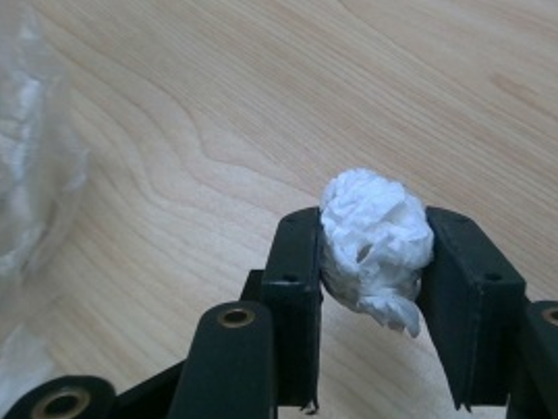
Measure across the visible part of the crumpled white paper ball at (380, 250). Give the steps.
Real span ≈ 2.1 cm
Edge pixels: (324, 241), (430, 259)
Span in the image = √((430 − 324)² + (259 − 241)²) = 108 px
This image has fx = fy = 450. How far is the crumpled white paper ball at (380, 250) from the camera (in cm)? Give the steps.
Distance = focal length × real span / span in the image = 450 × 2.1 / 108 = 8.8 cm
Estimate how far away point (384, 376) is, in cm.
14.7
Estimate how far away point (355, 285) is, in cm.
8.7
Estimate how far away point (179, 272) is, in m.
0.17
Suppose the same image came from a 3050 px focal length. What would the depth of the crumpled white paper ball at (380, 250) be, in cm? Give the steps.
Distance = focal length × real span / span in the image = 3050 × 2.1 / 108 = 59.3 cm
